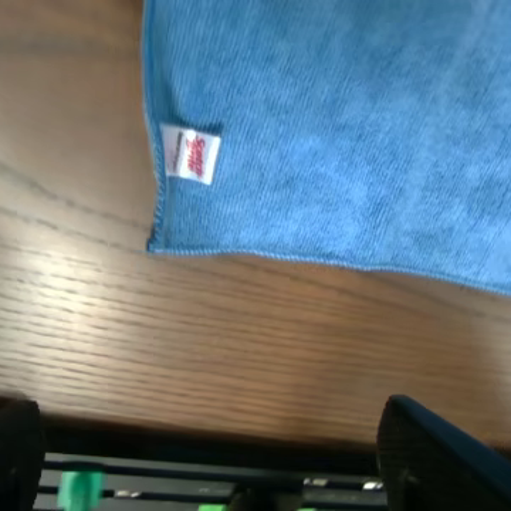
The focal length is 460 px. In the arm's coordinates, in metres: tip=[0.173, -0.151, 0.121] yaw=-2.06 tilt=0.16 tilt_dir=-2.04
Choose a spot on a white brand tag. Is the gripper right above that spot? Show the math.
White brand tag: pixel (190, 146)
Going straight down, the gripper lands at: (155, 209)
Gap right in the picture ≈ 0.016 m
Gap up in the picture ≈ 0.028 m
Picture right, in the arm's axes = (cos(yaw), sin(yaw)) = (cos(-2.06), sin(-2.06)) = (-0.470, -0.883)
Picture up, in the arm's axes = (-sin(yaw), cos(yaw)) = (0.883, -0.470)
Move = gap right × picture right + gap up × picture up = 0.016 × (-0.470, -0.883) + 0.028 × (0.883, -0.470) = (0.017, -0.027) m
Target = tip + move = (0.173, -0.151) + (0.017, -0.027) = (0.190, -0.178) m
Length of the move = √(0.017² + (-0.027)²) = 0.032 m
Lined up (within 0.02 m)? 0.032 ≥ 0.02, so no
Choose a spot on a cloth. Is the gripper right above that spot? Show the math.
Cloth: pixel (430, 125)
Going straight down, the gripper lands at: (155, 209)
Gap right in the picture ≈ 0.127 m
Gap up in the picture ≈ 0.035 m
Picture right, in the arm's axes = (cos(yaw), sin(yaw)) = (cos(-2.06), sin(-2.06)) = (-0.470, -0.883)
Picture up, in the arm's axes = (-sin(yaw), cos(yaw)) = (0.883, -0.470)
Move = gap right × picture right + gap up × picture up = 0.127 × (-0.470, -0.883) + 0.035 × (0.883, -0.470) = (-0.029, -0.129) m
Target = tip + move = (0.173, -0.151) + (-0.029, -0.129) = (0.144, -0.280) m
Length of the move = √((-0.029)² + (-0.129)²) = 0.132 m
Lined up (within 0.02 m)? 0.132 ≥ 0.02, so no
